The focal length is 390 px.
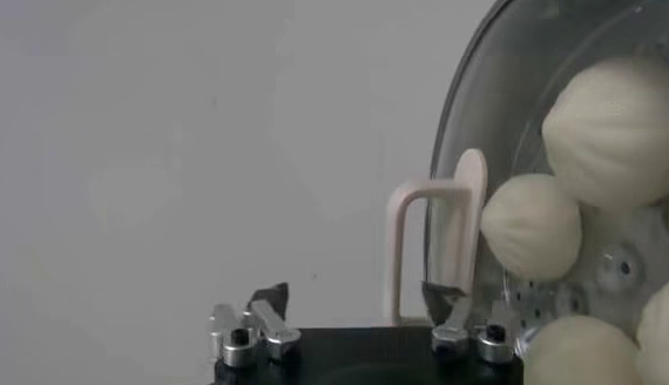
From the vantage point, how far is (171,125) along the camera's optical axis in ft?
1.610

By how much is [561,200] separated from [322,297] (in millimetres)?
343

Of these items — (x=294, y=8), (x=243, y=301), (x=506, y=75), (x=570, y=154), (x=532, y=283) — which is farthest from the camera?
(x=243, y=301)

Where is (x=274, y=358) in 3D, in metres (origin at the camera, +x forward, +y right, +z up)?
(0.154, -0.024, -0.067)

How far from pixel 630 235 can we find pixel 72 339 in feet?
2.044

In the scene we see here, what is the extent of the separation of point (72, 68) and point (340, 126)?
343 millimetres

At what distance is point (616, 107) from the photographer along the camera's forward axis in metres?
0.180

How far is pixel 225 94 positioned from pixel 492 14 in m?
0.345

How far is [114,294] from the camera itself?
50.7 cm

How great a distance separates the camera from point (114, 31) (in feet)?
1.569

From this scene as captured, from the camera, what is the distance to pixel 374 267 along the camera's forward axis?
0.515 m

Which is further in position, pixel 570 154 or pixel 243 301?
pixel 243 301

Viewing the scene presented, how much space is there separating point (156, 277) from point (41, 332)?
173 mm

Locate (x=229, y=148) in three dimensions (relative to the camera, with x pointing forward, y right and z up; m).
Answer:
(0.496, -0.135, 0.056)

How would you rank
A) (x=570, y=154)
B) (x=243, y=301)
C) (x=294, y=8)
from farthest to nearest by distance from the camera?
(x=243, y=301)
(x=294, y=8)
(x=570, y=154)

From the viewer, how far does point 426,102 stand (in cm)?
49.5

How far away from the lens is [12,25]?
1.555 feet

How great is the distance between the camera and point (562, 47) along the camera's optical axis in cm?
24.5

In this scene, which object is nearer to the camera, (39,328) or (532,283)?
(532,283)

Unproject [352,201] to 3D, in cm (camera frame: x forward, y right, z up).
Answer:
(50.8, 2.4, -1.2)

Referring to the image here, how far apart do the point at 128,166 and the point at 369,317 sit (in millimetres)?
372

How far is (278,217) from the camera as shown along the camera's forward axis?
1.660 ft
